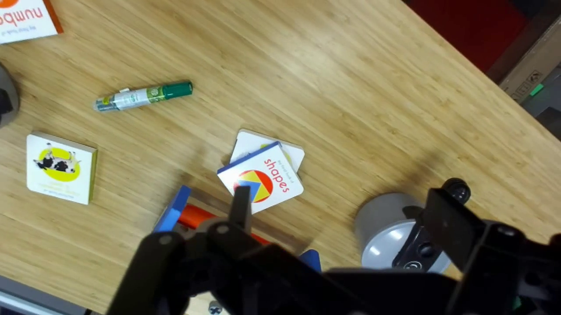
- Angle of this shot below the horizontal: 62 degrees
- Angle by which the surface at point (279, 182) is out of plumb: 89 degrees
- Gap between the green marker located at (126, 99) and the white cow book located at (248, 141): 84 millimetres
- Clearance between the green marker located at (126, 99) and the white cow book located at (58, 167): 69 millimetres
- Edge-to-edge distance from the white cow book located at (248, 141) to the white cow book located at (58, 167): 197 millimetres
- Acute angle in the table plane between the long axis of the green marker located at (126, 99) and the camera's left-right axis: 12 degrees
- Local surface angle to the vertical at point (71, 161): 87 degrees
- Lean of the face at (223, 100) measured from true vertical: 90 degrees
